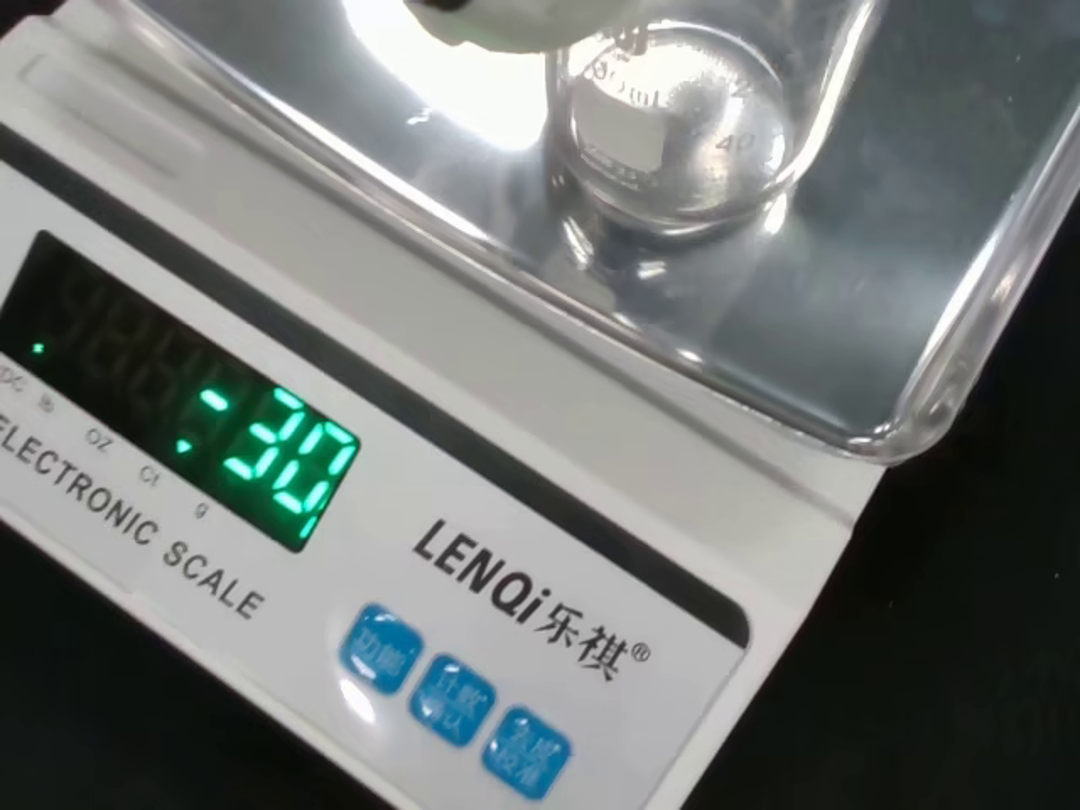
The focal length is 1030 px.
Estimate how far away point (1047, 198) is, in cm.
18.4
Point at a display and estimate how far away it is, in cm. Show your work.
Position in the image: (162, 387)
Endpoints: (14, 286), (332, 498)
Apparent size = √((332 - 14)² + (498 - 286)²) = 382 px
Real size ≈ 7.7 cm
Distance = focal length × real size / apparent size = 1030 × 7.7 / 382 = 20.8 cm
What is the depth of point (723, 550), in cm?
17.9
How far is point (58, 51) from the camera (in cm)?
20.7
